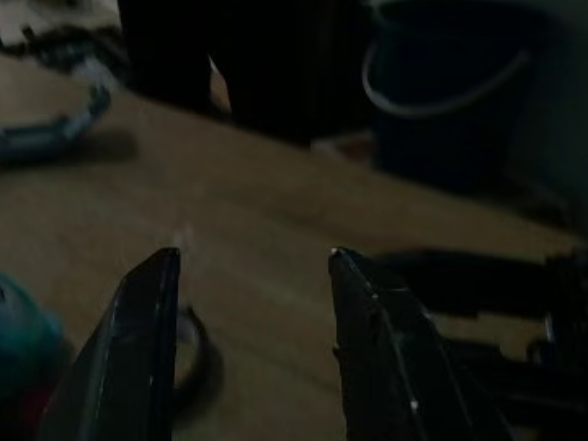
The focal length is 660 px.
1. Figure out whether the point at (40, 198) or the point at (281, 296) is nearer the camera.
point at (281, 296)
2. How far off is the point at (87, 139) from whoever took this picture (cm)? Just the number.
43.5
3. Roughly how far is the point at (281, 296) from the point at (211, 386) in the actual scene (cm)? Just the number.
6.2
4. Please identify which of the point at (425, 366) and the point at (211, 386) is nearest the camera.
point at (425, 366)
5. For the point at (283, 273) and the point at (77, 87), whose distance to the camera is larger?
point at (77, 87)
